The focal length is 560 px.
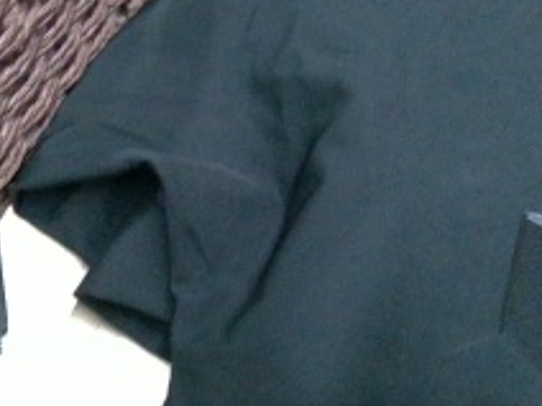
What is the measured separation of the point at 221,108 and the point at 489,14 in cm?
10.8

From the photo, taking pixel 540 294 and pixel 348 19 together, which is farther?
pixel 348 19

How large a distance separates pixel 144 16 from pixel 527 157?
0.519 feet

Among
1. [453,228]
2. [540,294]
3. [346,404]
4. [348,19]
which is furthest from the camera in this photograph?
[348,19]

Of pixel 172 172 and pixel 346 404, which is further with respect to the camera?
pixel 172 172

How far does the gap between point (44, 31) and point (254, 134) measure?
88 millimetres

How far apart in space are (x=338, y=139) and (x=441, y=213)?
38mm

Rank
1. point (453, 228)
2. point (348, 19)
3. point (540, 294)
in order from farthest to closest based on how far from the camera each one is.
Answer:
point (348, 19)
point (453, 228)
point (540, 294)

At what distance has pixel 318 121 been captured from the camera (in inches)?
7.41

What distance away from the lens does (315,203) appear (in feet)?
0.558

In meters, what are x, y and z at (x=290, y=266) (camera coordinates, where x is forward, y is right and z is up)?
(0.164, 0.005, -0.019)

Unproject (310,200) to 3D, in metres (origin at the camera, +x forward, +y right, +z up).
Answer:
(0.171, 0.011, 0.001)

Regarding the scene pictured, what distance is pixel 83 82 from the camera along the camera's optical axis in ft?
0.729

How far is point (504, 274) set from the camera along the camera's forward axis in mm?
169

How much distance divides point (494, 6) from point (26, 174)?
0.190 metres

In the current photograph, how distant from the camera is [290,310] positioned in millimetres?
159

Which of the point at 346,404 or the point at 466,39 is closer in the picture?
the point at 346,404

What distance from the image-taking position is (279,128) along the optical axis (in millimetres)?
201

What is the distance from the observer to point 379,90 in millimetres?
191

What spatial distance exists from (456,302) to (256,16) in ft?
0.419

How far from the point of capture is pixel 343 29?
0.669 feet

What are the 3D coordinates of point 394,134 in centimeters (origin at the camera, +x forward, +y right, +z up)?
(18.5, 3.9, 2.2)

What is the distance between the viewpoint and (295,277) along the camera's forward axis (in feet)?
0.533
